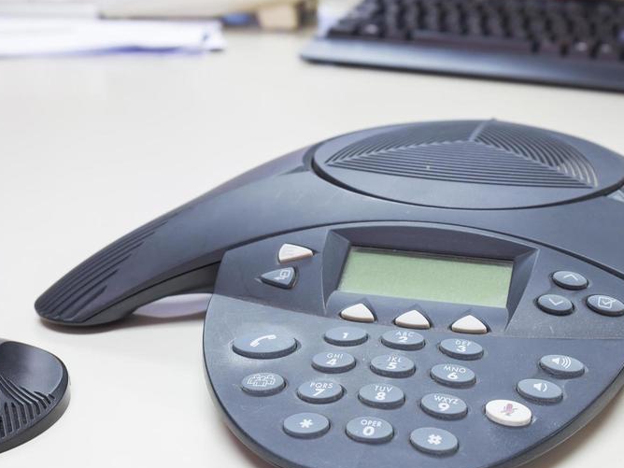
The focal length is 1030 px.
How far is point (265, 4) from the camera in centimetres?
104

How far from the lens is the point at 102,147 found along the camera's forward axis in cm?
66

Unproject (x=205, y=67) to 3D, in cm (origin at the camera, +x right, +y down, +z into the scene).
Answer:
(-9, -14, 89)

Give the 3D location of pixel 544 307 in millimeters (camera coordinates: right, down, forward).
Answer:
(80, 25, 348)

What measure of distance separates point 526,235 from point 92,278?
0.55 feet

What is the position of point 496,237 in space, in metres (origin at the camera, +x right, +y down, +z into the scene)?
(0.07, 0.00, 0.38)

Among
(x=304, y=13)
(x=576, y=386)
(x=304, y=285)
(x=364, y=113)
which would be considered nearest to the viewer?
(x=576, y=386)

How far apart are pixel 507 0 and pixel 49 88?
0.44 meters

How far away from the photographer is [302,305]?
37cm

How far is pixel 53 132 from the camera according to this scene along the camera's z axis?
0.70 m

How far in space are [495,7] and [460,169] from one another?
0.59m

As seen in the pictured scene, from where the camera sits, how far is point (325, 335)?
346mm

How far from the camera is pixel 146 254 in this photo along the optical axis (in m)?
0.41

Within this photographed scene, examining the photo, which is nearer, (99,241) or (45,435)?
(45,435)

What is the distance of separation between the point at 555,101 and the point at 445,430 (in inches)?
21.0

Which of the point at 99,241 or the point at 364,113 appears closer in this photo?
the point at 99,241

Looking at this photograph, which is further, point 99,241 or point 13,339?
point 99,241

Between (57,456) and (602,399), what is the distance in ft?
0.56

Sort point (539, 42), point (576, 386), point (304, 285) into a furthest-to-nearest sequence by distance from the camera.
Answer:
1. point (539, 42)
2. point (304, 285)
3. point (576, 386)

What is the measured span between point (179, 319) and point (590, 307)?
0.17m

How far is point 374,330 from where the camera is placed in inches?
13.8

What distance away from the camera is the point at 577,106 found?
77cm

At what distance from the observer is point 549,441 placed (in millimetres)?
295
